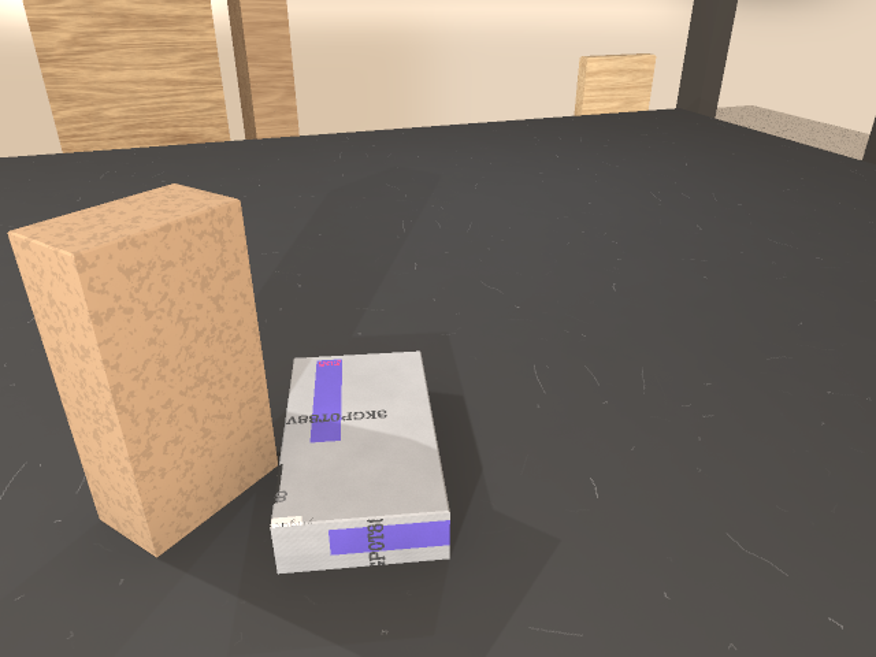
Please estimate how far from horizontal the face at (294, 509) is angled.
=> 0°
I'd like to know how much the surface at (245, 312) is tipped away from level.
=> 90°
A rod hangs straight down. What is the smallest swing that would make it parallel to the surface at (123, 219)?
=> 90°
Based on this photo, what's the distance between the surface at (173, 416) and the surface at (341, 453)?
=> 7.9 cm
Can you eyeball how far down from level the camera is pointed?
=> 29°
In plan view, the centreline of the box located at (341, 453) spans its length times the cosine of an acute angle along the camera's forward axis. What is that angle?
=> 7°
